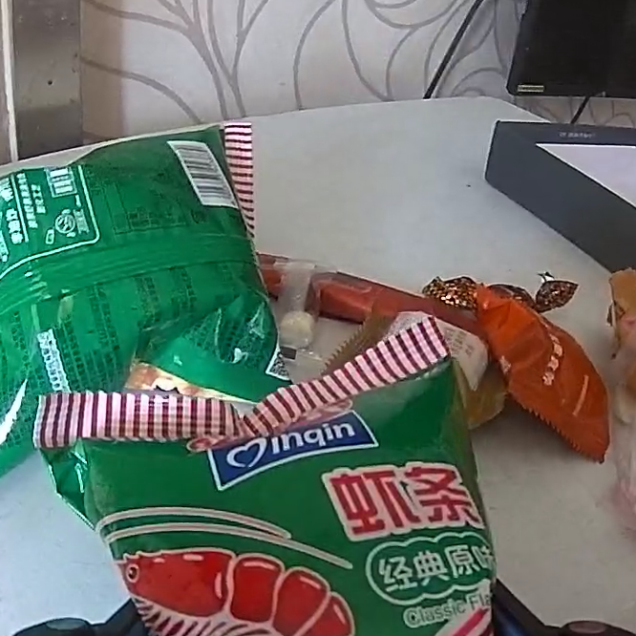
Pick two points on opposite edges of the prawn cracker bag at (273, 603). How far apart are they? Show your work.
Physical size ≈ 6.2 cm
Edges: (149, 630), (492, 557)
Apparent size = sqrt((492 - 149)^2 + (630 - 557)^2) = 351 px
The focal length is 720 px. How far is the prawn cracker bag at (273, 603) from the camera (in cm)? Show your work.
Distance = focal length * physical size / apparent size = 720 * 6.2 / 351 = 12.7 cm
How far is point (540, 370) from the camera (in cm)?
23.9
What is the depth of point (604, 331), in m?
0.323
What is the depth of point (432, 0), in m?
0.645
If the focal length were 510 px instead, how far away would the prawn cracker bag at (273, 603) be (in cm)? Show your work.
Distance = focal length * physical size / apparent size = 510 * 6.2 / 351 = 9.0 cm
